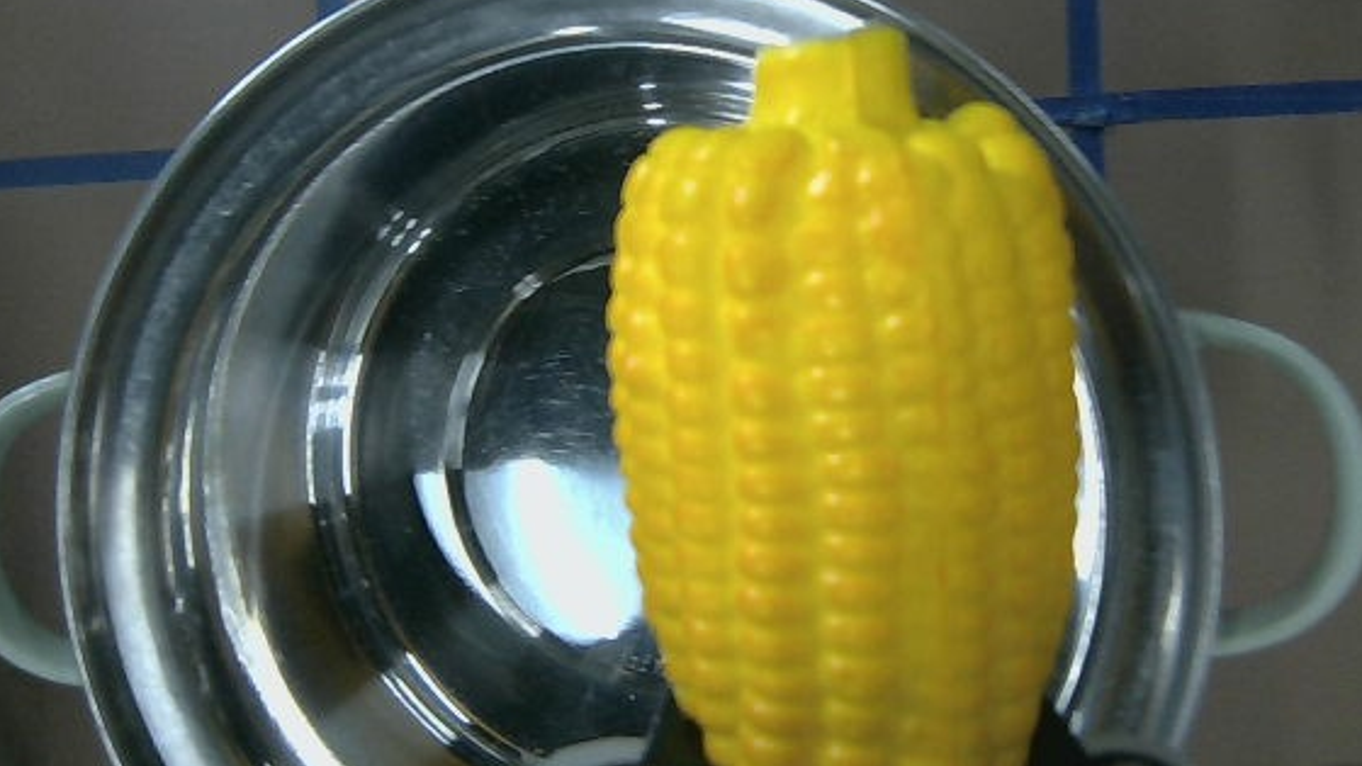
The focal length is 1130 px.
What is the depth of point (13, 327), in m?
0.380
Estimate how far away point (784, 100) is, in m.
0.126
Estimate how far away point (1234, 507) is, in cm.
35.3
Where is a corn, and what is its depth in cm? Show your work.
Pixel: (837, 475)
Edge pixels: (618, 445), (1078, 445)
Apparent span = 1078 - 618 = 460 px
Physical span ~ 5.1 cm
Depth = focal length * physical span / apparent span = 1130 * 5.1 / 460 = 12.5 cm
